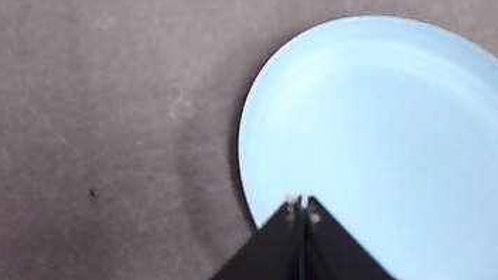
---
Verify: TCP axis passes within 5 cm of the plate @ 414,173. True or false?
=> false
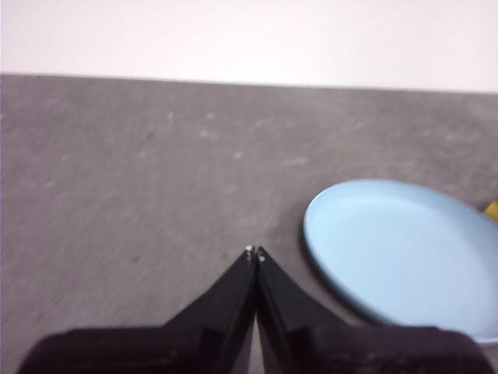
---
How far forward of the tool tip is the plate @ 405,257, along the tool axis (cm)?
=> 17.2 cm
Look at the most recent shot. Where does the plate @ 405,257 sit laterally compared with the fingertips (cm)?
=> 14.0 cm right
